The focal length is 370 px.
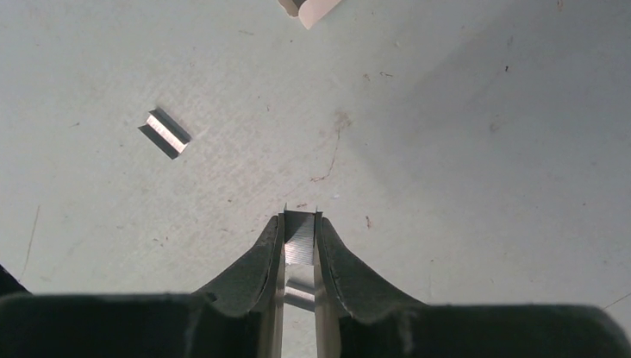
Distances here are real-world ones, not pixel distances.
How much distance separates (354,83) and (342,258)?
0.345ft

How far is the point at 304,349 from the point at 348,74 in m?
0.17

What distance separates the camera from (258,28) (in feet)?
0.58

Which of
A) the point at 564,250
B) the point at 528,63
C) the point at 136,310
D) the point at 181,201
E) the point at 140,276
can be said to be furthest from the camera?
the point at 140,276

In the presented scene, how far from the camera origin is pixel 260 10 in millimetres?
175

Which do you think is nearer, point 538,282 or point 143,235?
point 538,282

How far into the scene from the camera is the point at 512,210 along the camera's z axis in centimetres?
18.6

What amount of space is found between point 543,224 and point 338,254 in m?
0.14

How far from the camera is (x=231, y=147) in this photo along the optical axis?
202 mm

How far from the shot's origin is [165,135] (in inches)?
8.12

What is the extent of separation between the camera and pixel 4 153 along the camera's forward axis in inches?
9.14

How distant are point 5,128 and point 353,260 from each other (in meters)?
0.25

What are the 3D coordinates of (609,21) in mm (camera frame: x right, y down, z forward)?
(119, -63, 153)

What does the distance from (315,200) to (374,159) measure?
4.0 centimetres

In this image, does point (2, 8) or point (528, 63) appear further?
point (2, 8)

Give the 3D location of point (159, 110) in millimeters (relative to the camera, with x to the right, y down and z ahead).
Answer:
(-86, -38, 202)

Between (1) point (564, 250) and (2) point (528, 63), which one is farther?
(1) point (564, 250)

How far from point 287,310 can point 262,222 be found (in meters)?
0.06

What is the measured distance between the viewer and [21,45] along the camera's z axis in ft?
0.67

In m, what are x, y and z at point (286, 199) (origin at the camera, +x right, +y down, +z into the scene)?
(-0.016, 0.012, 0.207)

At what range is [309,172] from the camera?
0.20 metres

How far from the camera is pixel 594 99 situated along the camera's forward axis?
0.535ft

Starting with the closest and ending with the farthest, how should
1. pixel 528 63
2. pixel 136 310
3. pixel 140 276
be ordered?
pixel 136 310 → pixel 528 63 → pixel 140 276
